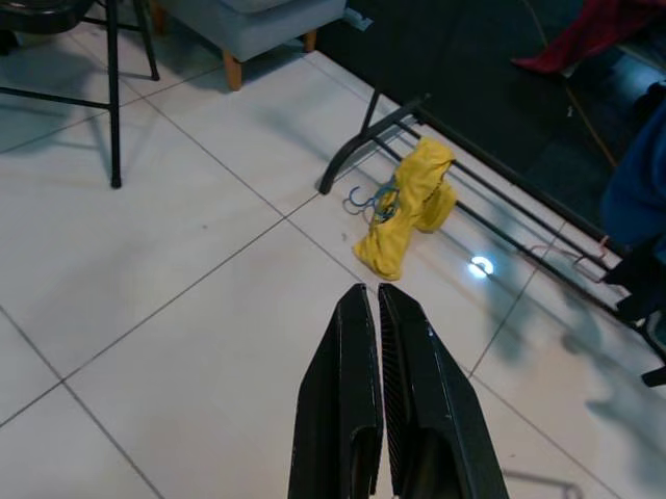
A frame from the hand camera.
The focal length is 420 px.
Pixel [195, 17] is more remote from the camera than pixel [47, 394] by 344 millimeters.
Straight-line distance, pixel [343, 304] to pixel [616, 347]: 1171 millimeters.
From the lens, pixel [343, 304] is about 94 millimeters away.
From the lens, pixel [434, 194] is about 1002 millimeters away.
